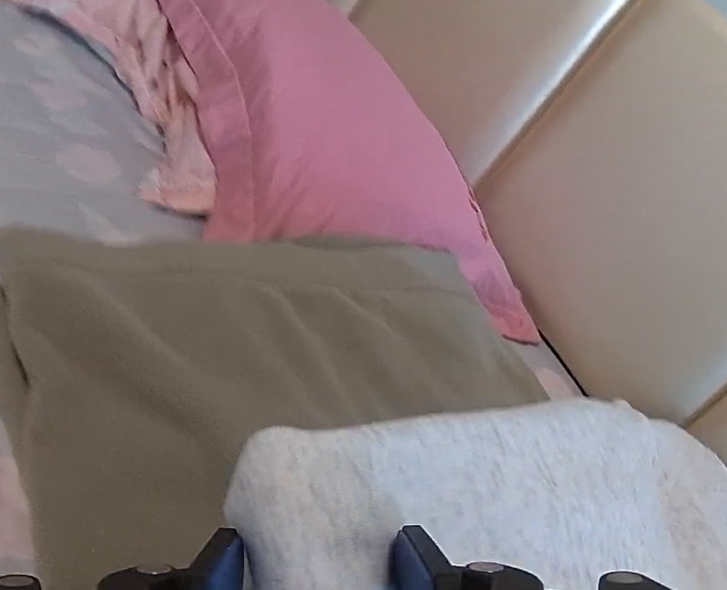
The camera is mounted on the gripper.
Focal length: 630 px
the surface at column 585, row 82 minus the surface at column 335, row 542 depth (cm): 69.6
nearer to lens (the surface at column 184, row 323 / the surface at column 554, row 16): surface at column 184, row 323
nearest pick (the surface at column 645, row 142, the surface at column 119, row 443): surface at column 119, row 443
